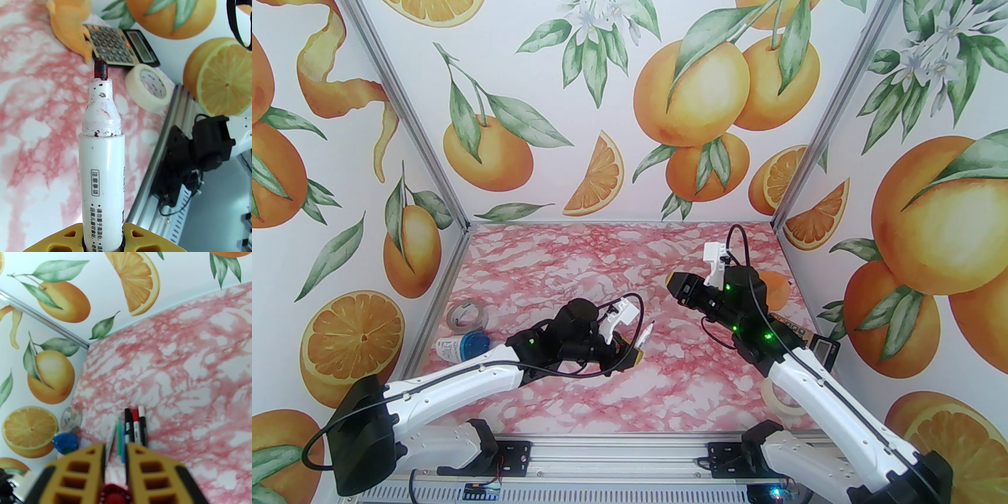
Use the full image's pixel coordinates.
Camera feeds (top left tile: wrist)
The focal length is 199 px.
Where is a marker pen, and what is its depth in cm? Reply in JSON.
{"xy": [101, 165], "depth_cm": 6.2}
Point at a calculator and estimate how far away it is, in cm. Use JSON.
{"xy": [120, 45], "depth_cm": 46.3}
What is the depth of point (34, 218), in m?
0.230
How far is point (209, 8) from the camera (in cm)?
39.2
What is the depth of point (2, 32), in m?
0.317
